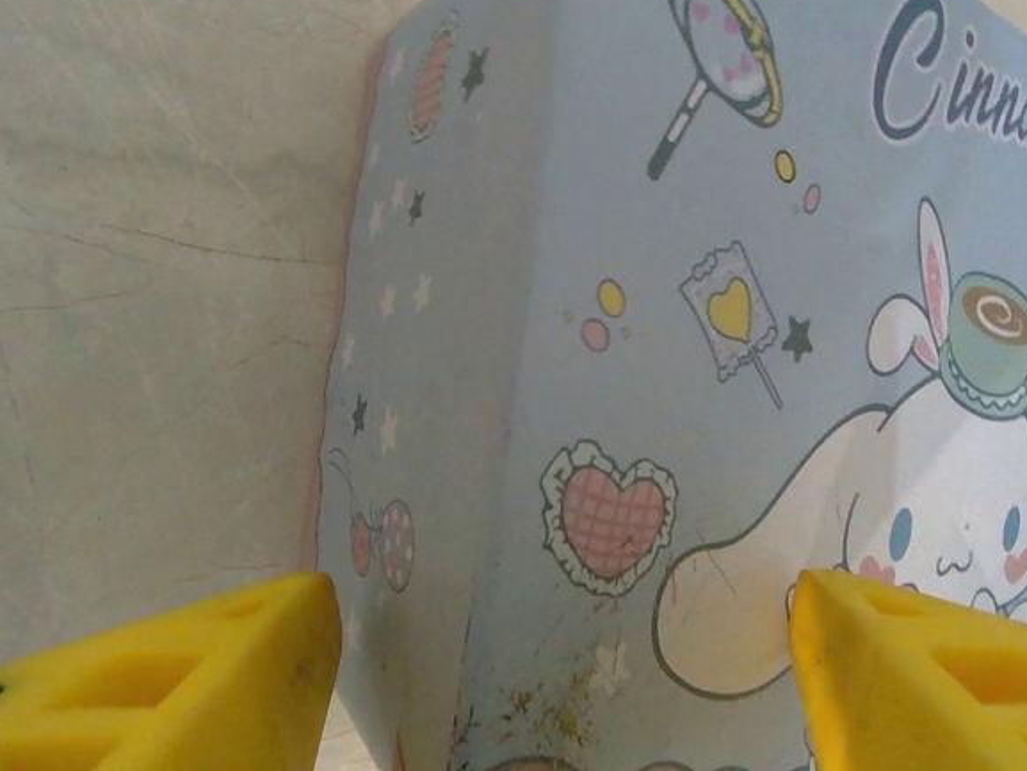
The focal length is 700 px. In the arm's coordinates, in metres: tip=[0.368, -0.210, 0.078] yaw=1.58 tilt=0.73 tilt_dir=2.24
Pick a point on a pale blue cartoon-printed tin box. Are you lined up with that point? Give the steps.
Pale blue cartoon-printed tin box: at (588, 184)
Where the gripper would land, going straight down: (563, 610)
Error right in the picture ≈ -0.006 m (measured in the arm's xy plane; from this camera angle, the point appears right of the landing spot)
Error up in the picture ≈ 0.053 m
Picture right, in the arm's axes = (cos(yaw), sin(yaw)) = (cos(1.58), sin(1.58)) = (-0.009, 1.000)
Picture up, in the arm's axes = (-sin(yaw), cos(yaw)) = (-1.000, -0.009)
Move = error right · picture right + error up · picture up = -0.006 · (-0.009, 1.000) + 0.053 · (-1.000, -0.009) = (-0.053, -0.006) m
Target = tip + move = (0.368, -0.210) + (-0.053, -0.006) = (0.315, -0.216) m
Length of the move = √((-0.053)² + (-0.006)²) = 0.053 m
Lined up (within 0.02 m)? 0.053 ≥ 0.02, so no
